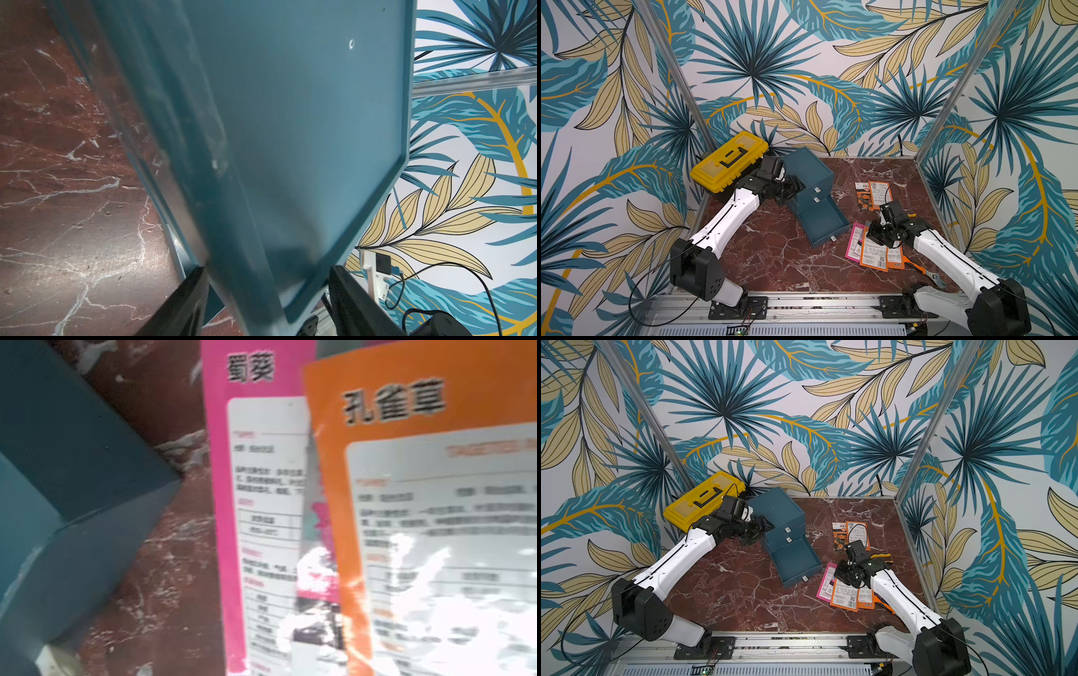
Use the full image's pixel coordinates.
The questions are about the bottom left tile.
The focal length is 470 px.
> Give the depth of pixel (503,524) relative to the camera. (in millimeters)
roughly 134 millimeters
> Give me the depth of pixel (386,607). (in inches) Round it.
roughly 6 inches
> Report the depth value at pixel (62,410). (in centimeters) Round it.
roughly 17 centimeters
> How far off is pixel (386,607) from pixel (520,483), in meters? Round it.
roughly 0.06 meters
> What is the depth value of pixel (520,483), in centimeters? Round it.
roughly 13 centimeters
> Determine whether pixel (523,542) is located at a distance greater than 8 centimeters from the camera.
yes
